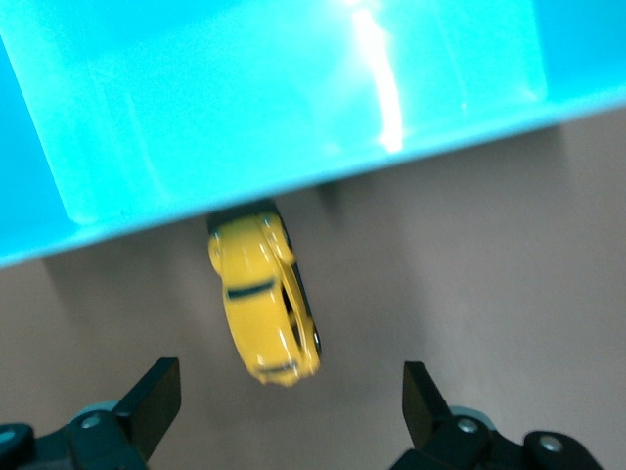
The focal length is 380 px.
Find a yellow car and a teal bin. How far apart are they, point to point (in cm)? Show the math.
Yellow car: at (250, 254), depth ≈ 21.7 cm
Teal bin: at (151, 113), depth ≈ 23.0 cm
Offset in the image plane ≈ 10.6 cm
Depth offset = 23.0 − 21.7 = 1.3 cm
Distance = √(offset in the image plane² + depth offset²) = √(10.6² + 1.3²) = 10.7 cm
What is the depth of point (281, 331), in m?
0.22
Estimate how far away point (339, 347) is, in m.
0.25
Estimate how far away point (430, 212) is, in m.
0.22
